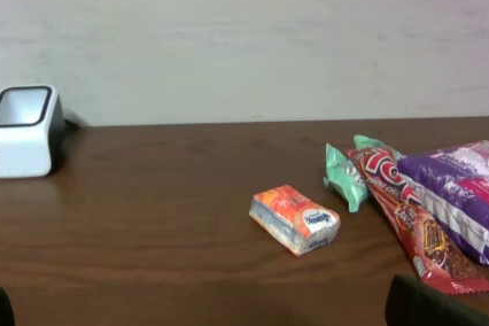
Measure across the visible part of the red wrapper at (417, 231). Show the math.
Physical size: about 16.8 cm
Edges: (356, 150), (464, 293)
Size in pixels = sqrt((464 - 356)^2 + (293 - 150)^2) = 179 px
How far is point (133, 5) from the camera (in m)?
0.53
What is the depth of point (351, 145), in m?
0.54
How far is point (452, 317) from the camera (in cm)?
7.3
